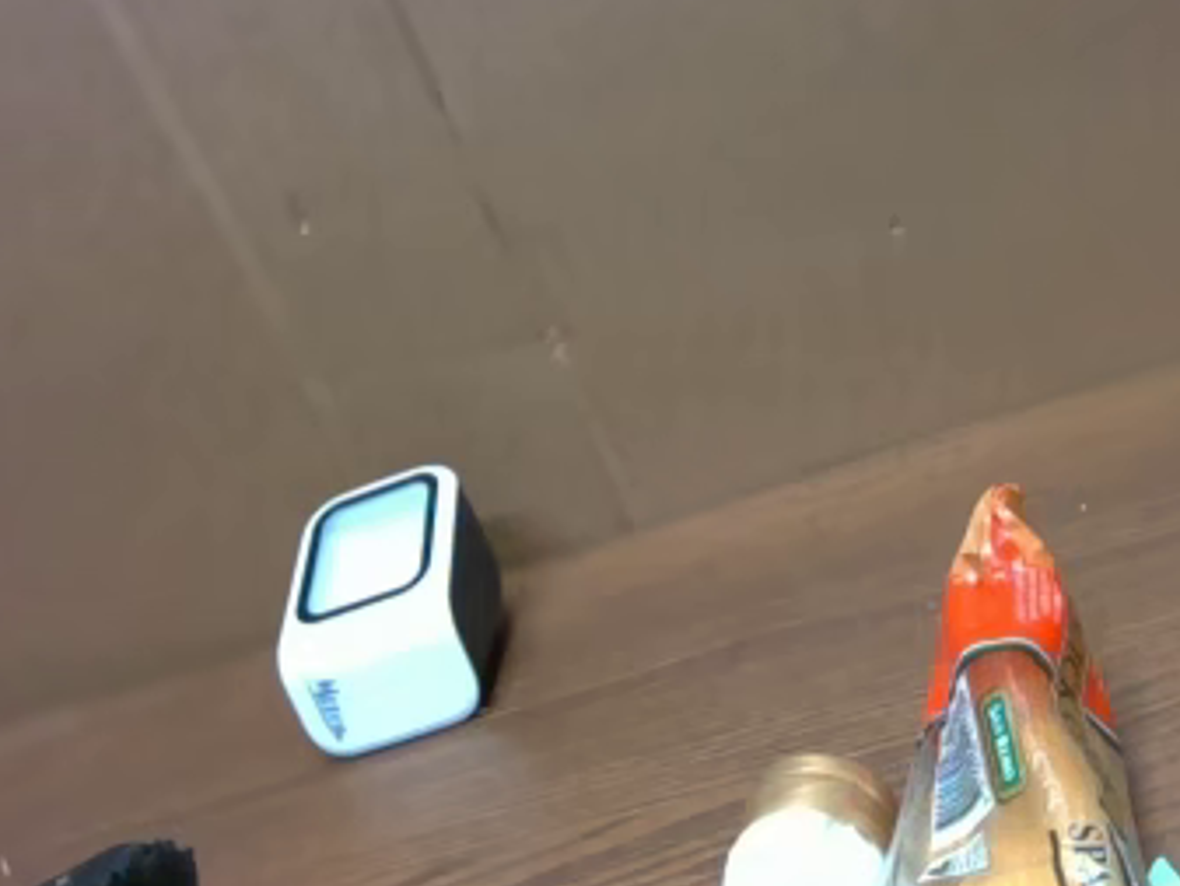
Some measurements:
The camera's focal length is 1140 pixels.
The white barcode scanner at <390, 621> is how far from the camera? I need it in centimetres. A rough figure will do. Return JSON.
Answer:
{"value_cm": 52}
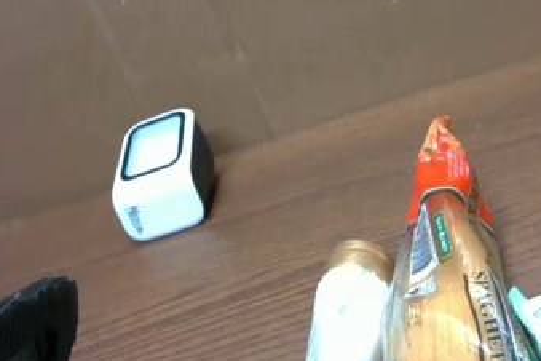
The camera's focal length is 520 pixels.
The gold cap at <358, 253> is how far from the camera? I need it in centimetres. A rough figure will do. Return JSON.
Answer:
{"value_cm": 34}
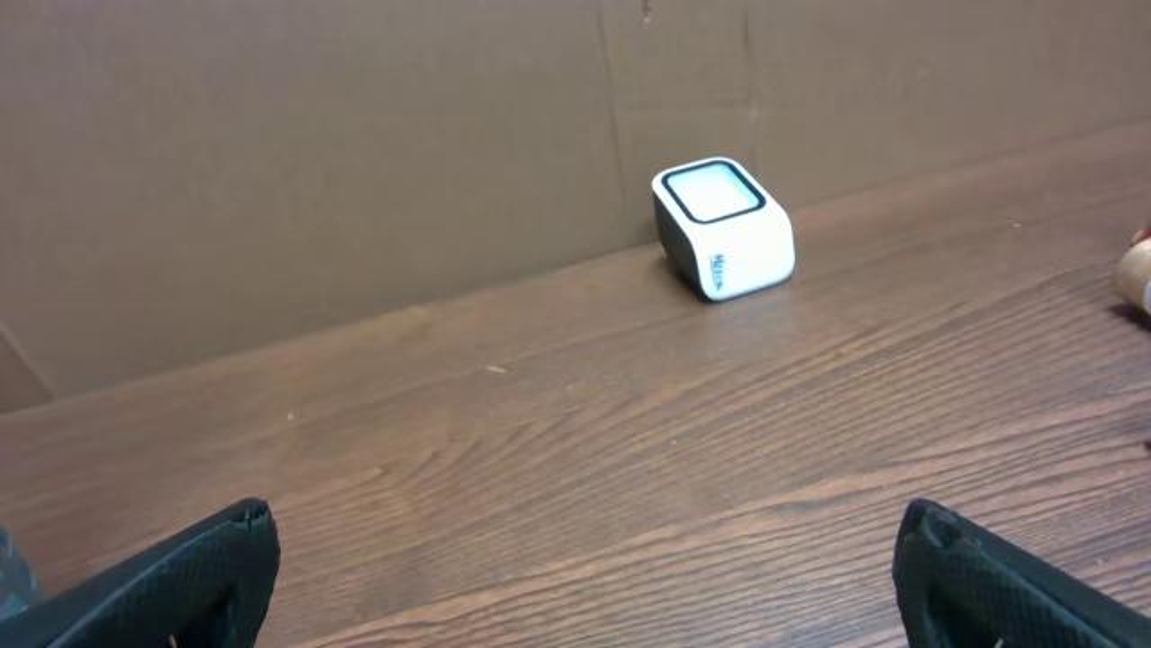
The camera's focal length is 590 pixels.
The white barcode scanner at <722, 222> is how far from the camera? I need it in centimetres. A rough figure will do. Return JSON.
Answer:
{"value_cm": 49}
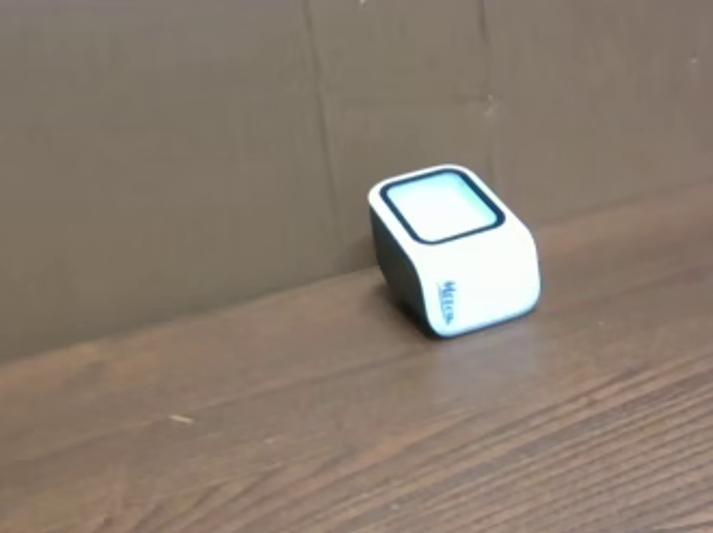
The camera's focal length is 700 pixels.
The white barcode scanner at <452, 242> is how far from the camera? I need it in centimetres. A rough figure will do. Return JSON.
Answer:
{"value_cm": 49}
